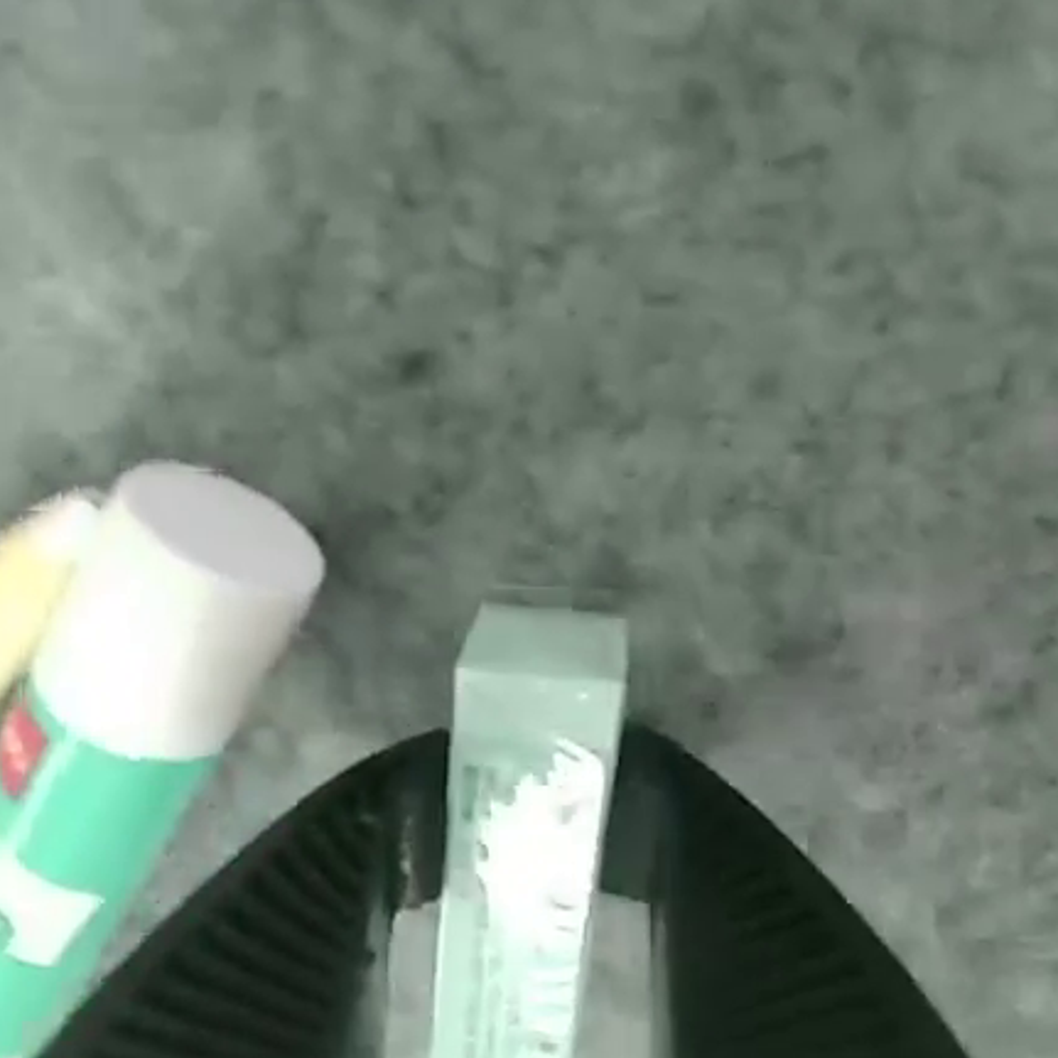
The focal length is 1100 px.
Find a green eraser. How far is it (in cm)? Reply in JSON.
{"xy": [521, 884], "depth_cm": 11.9}
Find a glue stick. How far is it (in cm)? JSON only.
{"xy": [92, 762], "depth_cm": 11.3}
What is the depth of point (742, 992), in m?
0.092
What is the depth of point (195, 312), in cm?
11.1
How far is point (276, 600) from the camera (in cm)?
11.0
